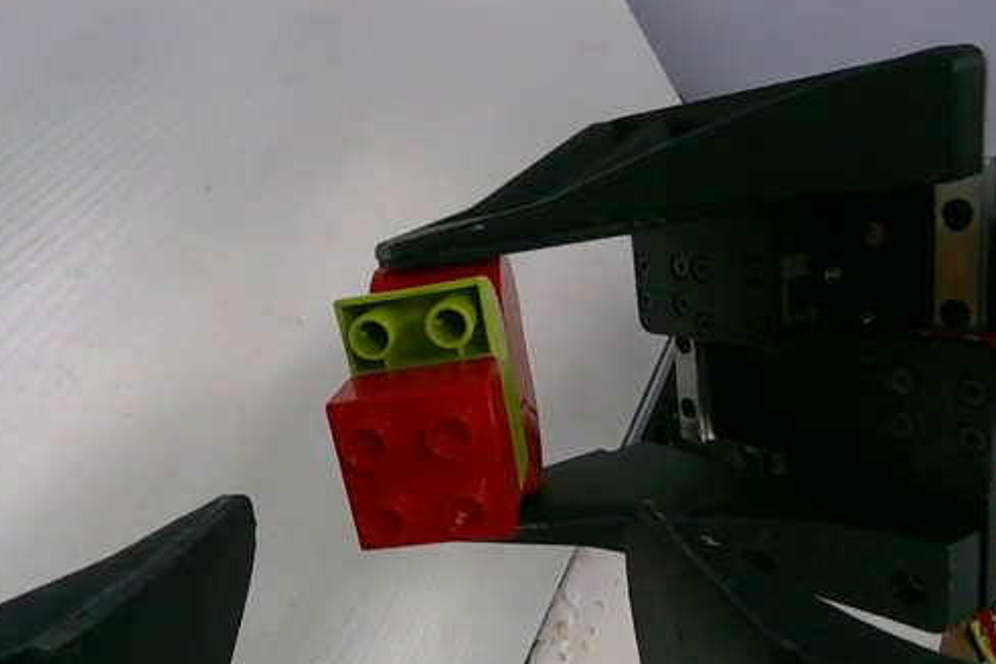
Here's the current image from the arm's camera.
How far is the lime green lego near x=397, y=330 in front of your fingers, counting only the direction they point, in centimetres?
3.4cm.

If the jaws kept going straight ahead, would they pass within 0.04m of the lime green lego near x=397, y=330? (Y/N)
Y.

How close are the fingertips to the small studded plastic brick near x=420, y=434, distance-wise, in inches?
0.6in.

